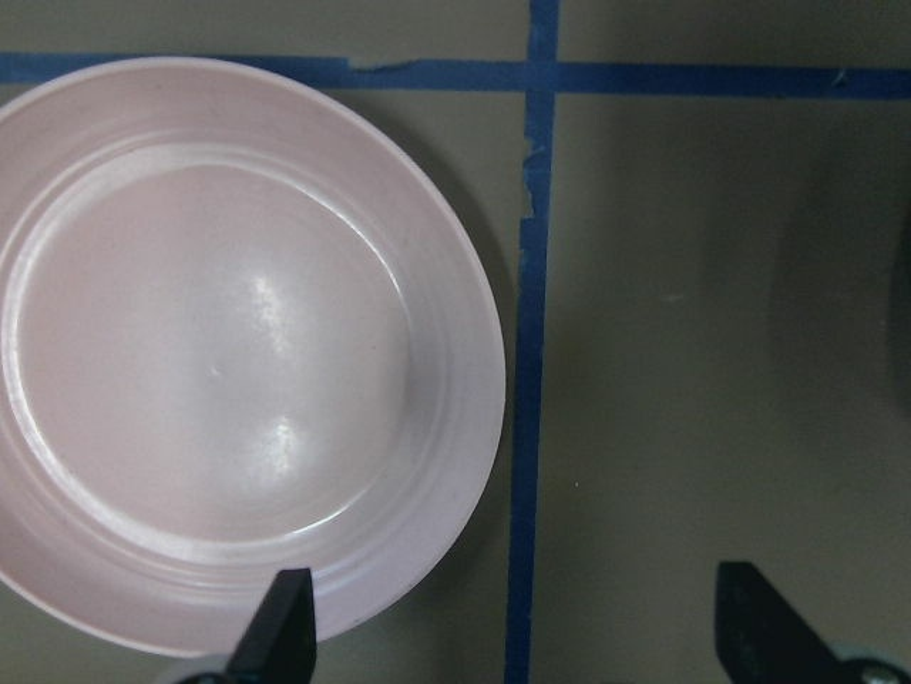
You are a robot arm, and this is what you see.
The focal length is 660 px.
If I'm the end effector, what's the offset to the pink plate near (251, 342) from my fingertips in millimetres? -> left: 87 millimetres / up: 49 millimetres / forward: 81 millimetres
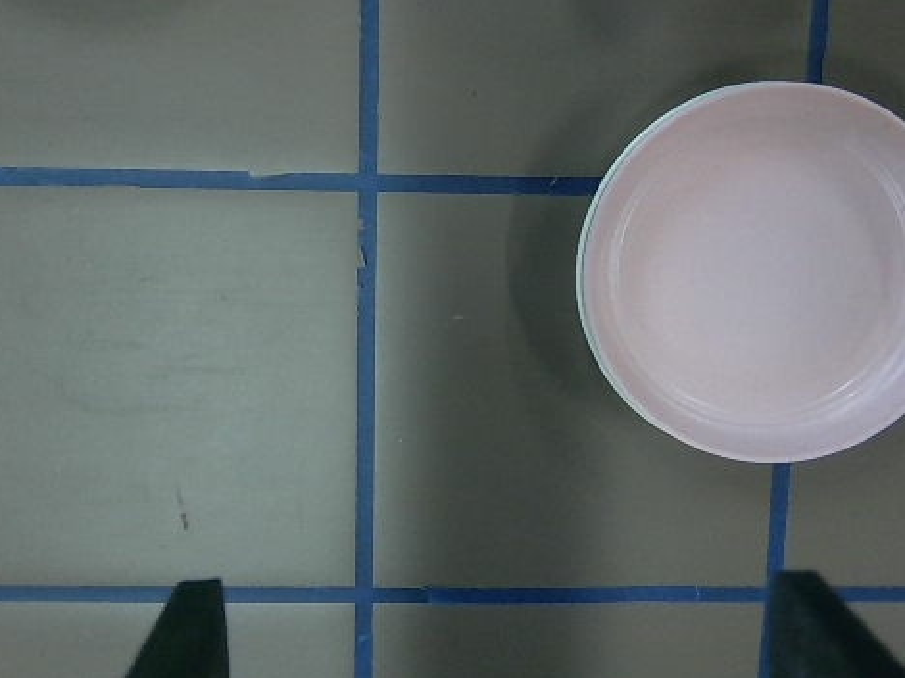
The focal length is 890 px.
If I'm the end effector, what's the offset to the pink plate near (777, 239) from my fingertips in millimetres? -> right: 179 millimetres / up: 40 millimetres / forward: 336 millimetres
